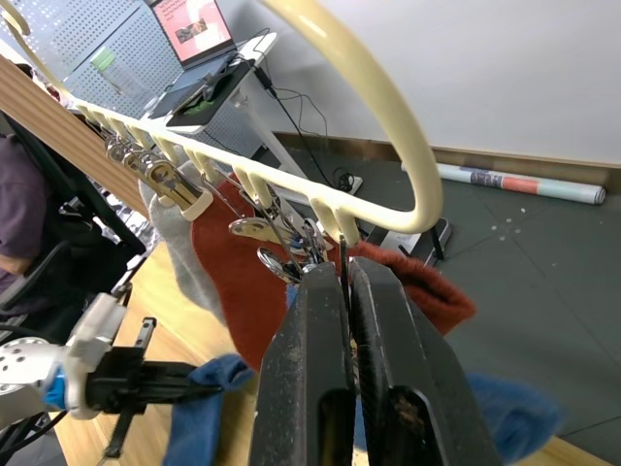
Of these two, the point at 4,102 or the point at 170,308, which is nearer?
the point at 4,102

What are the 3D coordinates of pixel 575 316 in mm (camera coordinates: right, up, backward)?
(630, -199, -887)

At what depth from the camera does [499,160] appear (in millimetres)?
1176

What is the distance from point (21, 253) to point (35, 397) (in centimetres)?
86.8

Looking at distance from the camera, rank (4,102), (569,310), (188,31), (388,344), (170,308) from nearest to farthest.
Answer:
1. (388,344)
2. (4,102)
3. (170,308)
4. (569,310)
5. (188,31)

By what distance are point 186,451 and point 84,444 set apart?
0.664 feet

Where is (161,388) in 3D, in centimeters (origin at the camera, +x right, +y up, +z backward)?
(-14.8, -15.5, -37.1)

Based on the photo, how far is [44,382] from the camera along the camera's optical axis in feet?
1.102

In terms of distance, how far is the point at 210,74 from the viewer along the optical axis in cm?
106.4

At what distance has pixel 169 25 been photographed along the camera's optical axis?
1.280 m

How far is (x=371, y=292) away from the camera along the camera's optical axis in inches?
3.01

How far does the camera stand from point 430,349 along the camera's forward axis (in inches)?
2.56

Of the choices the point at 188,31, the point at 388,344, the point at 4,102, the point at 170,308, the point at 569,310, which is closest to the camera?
the point at 388,344

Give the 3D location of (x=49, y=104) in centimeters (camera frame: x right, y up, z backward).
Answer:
(-23.9, 11.7, -33.8)

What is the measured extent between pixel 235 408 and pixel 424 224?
14.50 inches

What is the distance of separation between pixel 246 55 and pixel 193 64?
0.321 metres

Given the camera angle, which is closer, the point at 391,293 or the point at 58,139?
the point at 391,293

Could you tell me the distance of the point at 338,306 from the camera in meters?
0.073

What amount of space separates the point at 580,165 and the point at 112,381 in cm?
117.5

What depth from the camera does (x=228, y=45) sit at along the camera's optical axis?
1.141 metres

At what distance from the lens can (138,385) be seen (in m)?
0.363

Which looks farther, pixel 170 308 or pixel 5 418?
pixel 170 308
